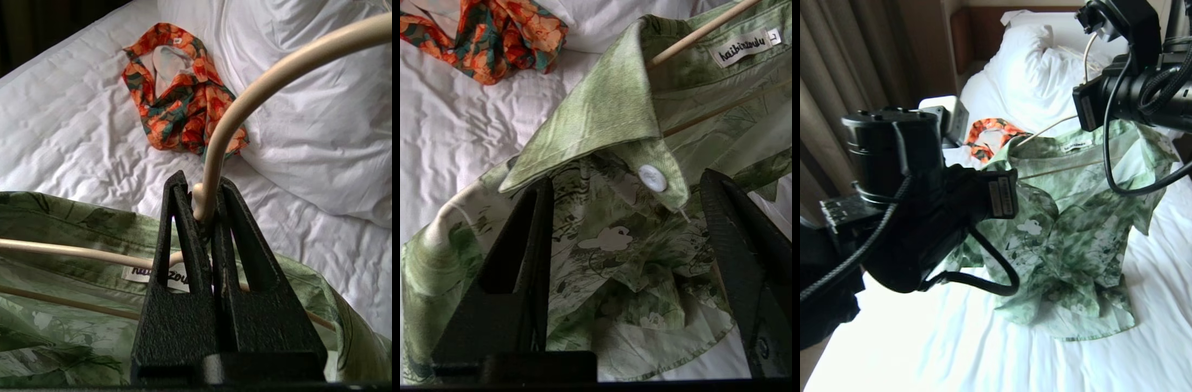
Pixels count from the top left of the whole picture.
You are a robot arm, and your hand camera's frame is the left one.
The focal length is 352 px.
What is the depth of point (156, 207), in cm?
77.7
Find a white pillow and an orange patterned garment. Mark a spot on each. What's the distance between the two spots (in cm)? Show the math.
White pillow: at (347, 125), depth ≈ 76.3 cm
Orange patterned garment: at (182, 92), depth ≈ 82.2 cm
Difference in the image plane ≈ 37.2 cm
Depth difference = 82.2 − 76.3 = 5.9 cm
Total distance = √(difference in the image plane² + depth difference²) = √(37.2² + 5.9²) = 37.7 cm
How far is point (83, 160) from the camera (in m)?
0.781
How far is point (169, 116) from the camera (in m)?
0.830
